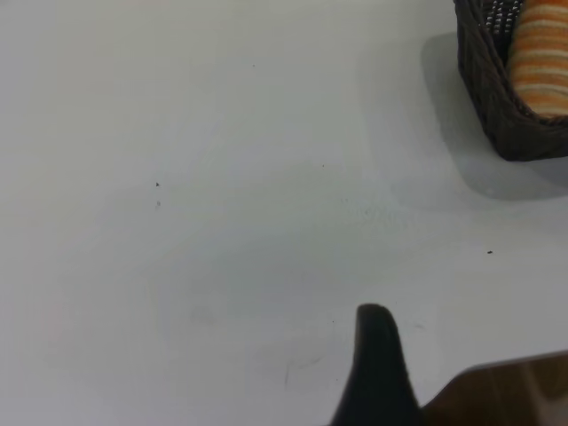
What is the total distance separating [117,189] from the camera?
500 mm

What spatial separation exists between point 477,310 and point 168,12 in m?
0.441

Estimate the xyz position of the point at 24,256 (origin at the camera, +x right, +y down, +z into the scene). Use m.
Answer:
(-0.229, 0.032, 0.474)

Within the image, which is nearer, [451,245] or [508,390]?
[508,390]

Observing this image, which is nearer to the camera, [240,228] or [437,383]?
[437,383]

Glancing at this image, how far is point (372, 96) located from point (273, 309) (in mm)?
237

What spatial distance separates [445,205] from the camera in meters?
0.481

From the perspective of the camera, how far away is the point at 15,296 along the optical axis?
45.7cm

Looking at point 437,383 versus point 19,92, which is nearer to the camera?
point 437,383

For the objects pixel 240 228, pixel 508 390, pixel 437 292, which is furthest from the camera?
pixel 240 228

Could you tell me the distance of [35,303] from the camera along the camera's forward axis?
45.4cm

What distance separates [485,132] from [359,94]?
0.125 metres

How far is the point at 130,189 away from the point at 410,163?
0.849 ft

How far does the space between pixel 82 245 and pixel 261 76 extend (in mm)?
239

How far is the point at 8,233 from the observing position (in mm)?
484

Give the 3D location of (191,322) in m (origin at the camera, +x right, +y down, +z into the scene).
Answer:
(-0.080, 0.084, 0.441)

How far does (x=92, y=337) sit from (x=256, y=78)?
0.958 feet

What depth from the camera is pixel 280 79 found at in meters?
0.552

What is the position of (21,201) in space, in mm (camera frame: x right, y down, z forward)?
(-243, -16, 498)

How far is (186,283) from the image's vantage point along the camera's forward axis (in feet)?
1.498

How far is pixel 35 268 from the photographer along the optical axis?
468 millimetres

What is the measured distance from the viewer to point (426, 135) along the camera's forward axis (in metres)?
0.516

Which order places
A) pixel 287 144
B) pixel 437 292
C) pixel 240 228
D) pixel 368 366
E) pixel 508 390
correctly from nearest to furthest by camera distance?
pixel 368 366 < pixel 508 390 < pixel 437 292 < pixel 240 228 < pixel 287 144
